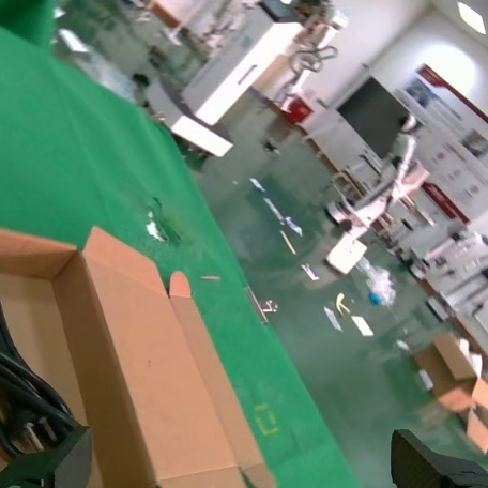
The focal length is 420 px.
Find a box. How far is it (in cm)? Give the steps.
Position in the image: (458, 391)
Opposite edges: (429, 346), (474, 405)
Size in pixels = √((474 - 429)² + (405 - 346)²) = 74 px
Real size ≈ 63.4 cm
Distance = focal length × real size / size in pixels = 420 × 63.4 / 74 = 359.8 cm
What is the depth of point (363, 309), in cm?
399.9
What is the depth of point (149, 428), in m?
0.35
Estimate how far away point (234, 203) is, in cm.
346.1
